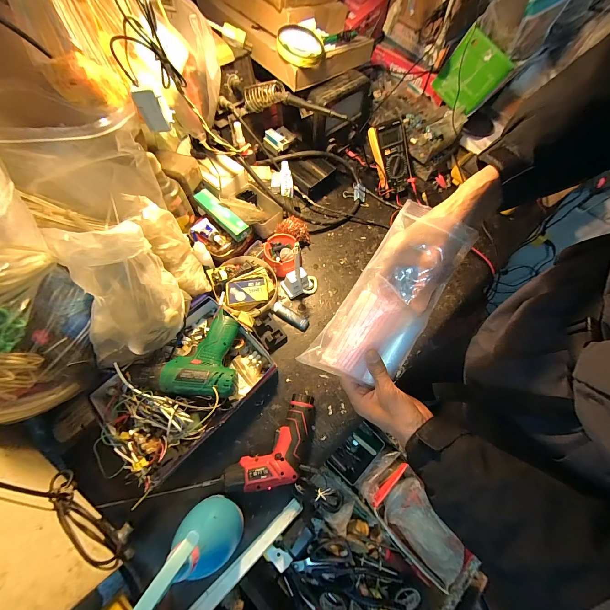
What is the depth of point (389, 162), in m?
0.685
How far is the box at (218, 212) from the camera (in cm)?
58.8
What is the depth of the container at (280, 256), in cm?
62.6
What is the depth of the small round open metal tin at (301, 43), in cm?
56.2
